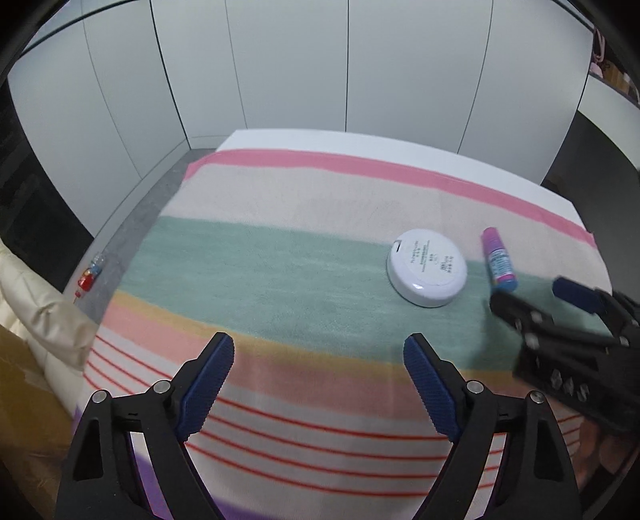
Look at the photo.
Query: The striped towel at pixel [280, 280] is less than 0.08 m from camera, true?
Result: No.
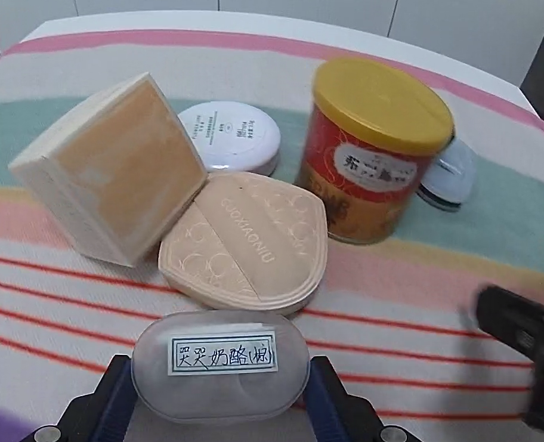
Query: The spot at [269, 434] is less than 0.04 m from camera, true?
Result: No.
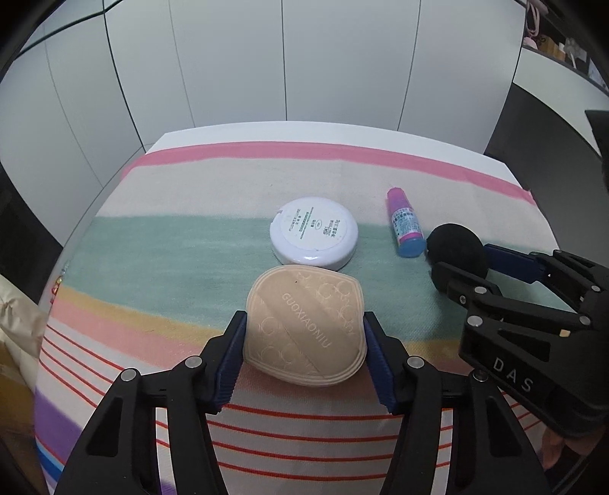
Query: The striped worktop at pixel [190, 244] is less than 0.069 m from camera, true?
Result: No.
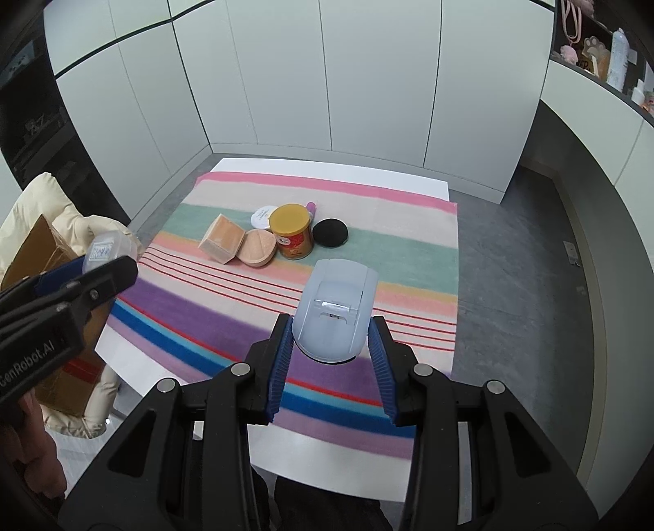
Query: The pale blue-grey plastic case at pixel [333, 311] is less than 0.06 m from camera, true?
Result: No.
